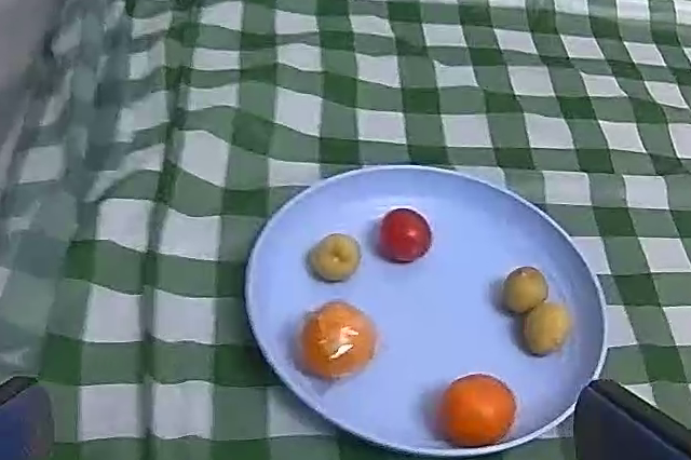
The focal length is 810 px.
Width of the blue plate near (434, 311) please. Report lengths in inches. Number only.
7.7
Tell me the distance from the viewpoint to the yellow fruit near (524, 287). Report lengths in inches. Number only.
17.0
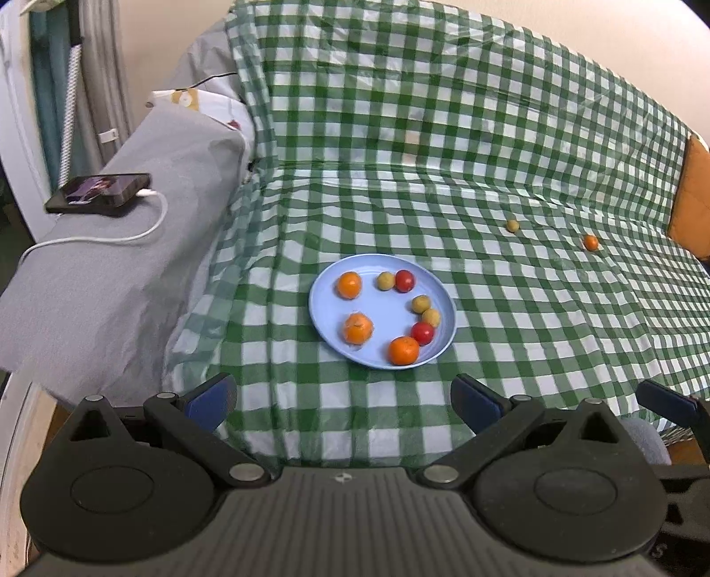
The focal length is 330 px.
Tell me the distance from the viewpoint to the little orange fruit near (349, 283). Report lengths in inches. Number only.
17.5
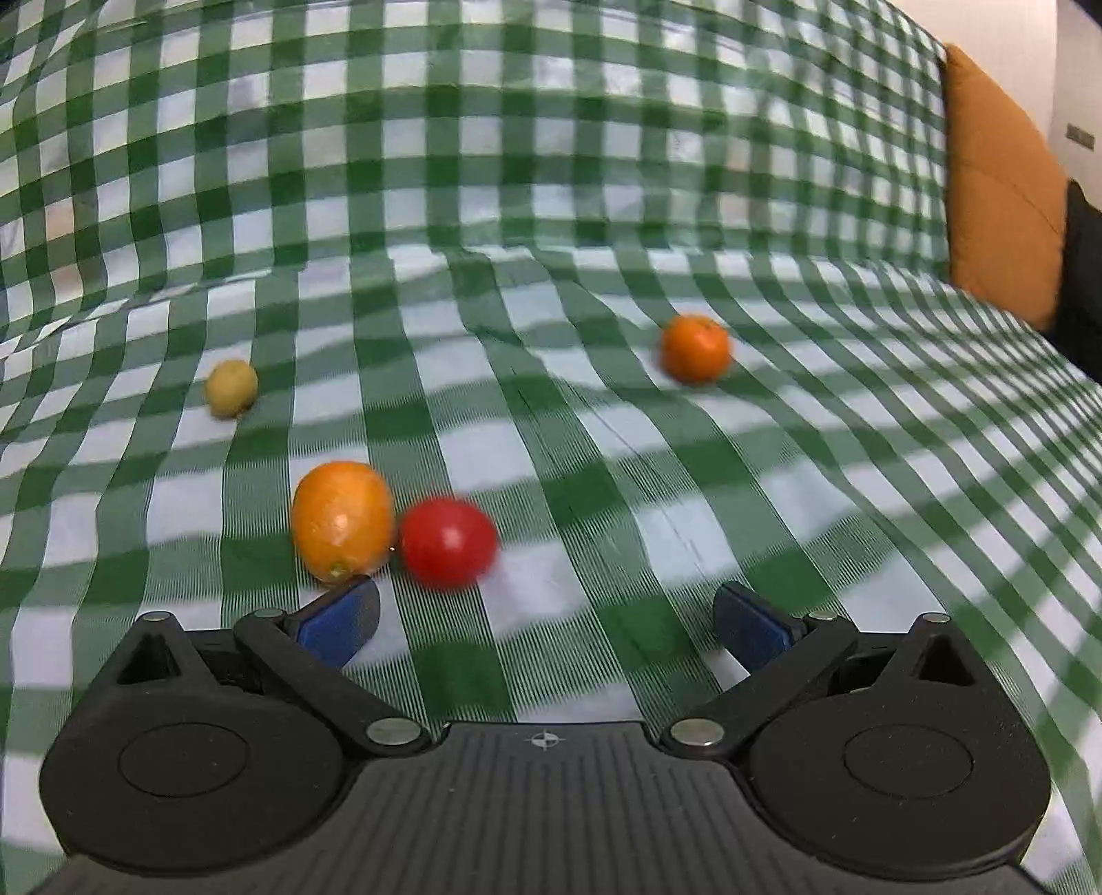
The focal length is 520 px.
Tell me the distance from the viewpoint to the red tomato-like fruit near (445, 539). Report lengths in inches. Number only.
5.8
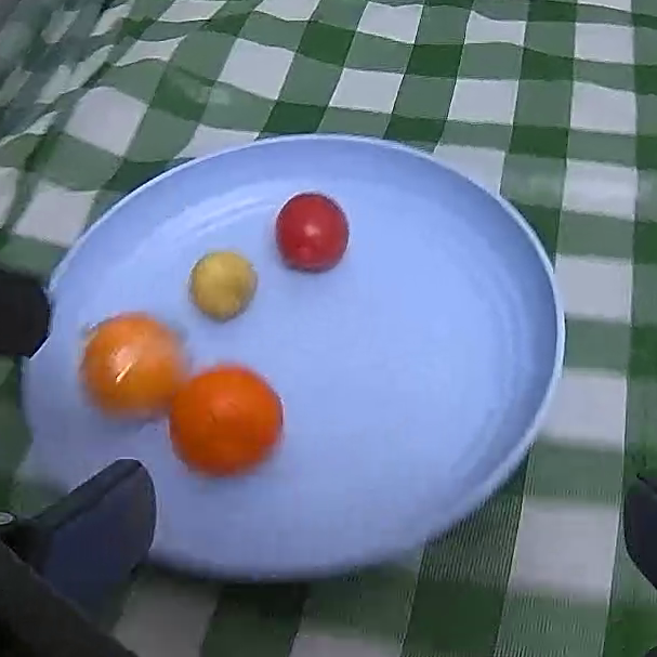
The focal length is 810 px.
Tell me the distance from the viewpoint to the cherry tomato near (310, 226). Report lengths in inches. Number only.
12.5
